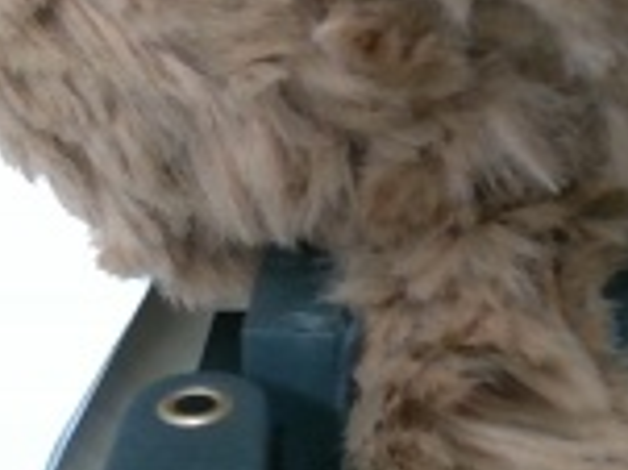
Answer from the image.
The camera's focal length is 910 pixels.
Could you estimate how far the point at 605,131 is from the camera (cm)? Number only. 8.2
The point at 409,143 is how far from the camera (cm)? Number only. 8.3
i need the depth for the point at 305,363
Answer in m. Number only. 0.081
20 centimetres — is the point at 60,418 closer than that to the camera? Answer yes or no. yes
